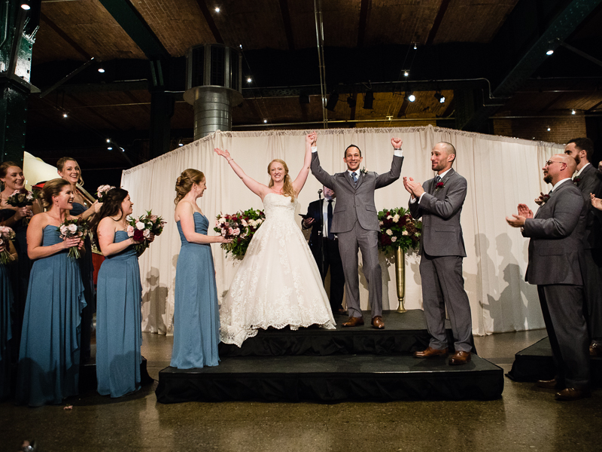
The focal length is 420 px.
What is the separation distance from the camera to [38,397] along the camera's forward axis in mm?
3300

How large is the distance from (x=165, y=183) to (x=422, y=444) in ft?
19.8

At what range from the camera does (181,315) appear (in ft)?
11.5

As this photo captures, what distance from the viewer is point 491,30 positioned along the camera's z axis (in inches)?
312

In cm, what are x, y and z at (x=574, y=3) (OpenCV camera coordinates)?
(369, -300, 568)

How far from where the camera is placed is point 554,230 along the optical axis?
10.2ft

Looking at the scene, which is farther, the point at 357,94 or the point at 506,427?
the point at 357,94

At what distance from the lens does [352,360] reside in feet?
11.8

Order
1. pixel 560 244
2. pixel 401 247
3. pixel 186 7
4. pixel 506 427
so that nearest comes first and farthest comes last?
pixel 506 427 → pixel 560 244 → pixel 401 247 → pixel 186 7

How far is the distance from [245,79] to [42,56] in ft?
14.1

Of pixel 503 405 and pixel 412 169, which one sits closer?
pixel 503 405

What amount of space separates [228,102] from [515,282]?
19.8ft

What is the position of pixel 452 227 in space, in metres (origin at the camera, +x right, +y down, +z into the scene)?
(1.25, 0.02, 3.47)

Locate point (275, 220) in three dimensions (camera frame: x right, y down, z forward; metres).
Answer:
(-0.26, -0.06, 4.26)

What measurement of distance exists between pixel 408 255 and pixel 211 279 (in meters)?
3.65

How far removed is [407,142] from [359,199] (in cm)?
288

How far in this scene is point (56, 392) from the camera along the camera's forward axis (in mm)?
3350

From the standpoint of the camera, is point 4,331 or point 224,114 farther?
point 224,114

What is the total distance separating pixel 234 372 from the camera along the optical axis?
3.29m

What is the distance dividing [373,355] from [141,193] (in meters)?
5.53

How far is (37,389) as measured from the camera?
3294mm

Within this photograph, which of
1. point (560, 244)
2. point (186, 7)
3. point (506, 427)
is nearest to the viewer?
point (506, 427)

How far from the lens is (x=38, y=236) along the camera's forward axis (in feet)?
11.4
